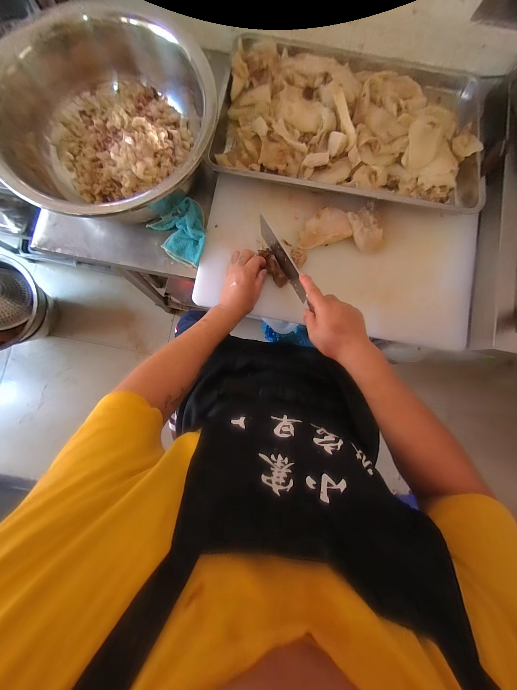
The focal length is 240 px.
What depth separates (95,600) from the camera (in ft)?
0.458

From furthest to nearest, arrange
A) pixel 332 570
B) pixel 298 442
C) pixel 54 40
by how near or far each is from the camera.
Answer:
pixel 54 40
pixel 298 442
pixel 332 570

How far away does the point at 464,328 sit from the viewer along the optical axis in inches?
20.15

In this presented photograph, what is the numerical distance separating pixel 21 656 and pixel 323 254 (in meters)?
0.614

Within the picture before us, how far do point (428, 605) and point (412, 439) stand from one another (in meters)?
0.195

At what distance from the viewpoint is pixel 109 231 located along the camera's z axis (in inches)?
21.60

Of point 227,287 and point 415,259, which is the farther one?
point 415,259

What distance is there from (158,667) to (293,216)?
0.638 meters

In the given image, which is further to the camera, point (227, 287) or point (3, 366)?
point (3, 366)

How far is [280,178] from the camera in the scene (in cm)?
52.5

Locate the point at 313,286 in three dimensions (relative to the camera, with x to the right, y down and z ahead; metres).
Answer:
(0.093, -0.099, 0.407)

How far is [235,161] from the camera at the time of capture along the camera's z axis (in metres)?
0.519

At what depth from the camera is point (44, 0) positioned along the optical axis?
1.798ft

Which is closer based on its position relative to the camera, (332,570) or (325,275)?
(332,570)

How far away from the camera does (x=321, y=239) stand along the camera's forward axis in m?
0.518

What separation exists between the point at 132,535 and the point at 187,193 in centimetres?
60.4

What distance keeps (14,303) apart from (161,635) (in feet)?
4.395

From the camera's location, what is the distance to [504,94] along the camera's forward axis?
547 mm

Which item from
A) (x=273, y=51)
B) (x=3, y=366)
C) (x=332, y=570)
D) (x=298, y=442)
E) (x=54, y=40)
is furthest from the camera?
(x=3, y=366)

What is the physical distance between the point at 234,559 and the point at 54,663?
0.338 ft

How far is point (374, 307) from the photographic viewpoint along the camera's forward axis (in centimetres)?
52.4

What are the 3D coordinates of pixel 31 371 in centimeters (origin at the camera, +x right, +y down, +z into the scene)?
(-118.8, 14.1, 125.2)

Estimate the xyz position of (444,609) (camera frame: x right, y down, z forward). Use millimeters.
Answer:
(129, 183, 165)
